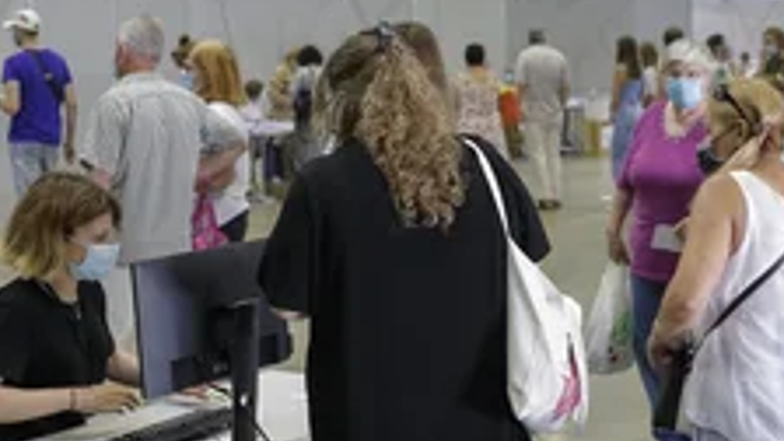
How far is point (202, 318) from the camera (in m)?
2.910
